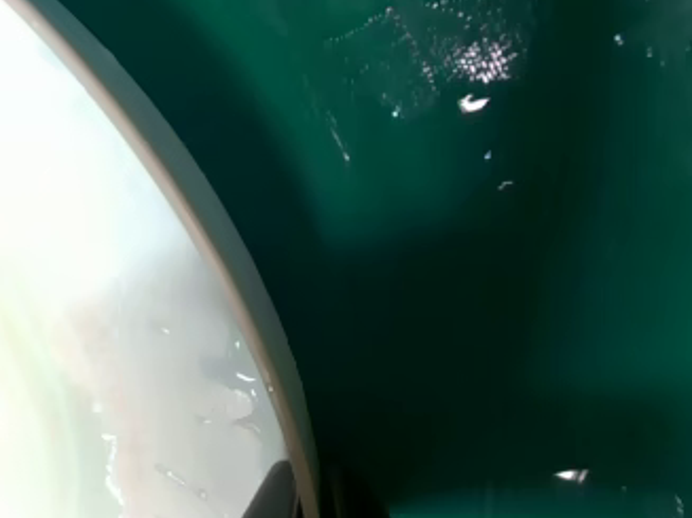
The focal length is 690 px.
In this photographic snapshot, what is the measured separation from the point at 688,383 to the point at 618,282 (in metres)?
0.015

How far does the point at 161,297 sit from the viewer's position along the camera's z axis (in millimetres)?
94

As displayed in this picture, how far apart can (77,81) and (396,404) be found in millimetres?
60

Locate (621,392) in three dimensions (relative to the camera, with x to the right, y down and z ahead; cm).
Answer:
(3.3, 1.6, 8.5)

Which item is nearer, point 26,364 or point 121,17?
point 121,17

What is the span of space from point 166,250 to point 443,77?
0.043 m

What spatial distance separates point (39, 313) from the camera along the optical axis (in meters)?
0.102

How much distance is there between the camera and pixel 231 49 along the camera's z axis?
0.270ft

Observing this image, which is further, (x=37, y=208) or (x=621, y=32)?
(x=37, y=208)

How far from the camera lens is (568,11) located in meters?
0.072

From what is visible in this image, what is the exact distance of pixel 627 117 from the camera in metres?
0.074

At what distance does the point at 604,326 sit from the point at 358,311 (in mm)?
30

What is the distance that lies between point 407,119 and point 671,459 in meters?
0.053

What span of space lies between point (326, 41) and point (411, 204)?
0.022 meters

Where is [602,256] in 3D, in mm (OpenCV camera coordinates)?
(29, 0, 80)

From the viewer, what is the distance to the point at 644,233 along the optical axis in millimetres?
78

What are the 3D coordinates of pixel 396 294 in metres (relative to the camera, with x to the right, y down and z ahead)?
(0.006, 0.005, 0.088)

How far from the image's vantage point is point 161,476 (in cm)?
10.4

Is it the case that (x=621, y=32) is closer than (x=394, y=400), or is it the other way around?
(x=621, y=32)

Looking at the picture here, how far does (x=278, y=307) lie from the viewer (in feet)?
0.306

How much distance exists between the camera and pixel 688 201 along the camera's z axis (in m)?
0.075
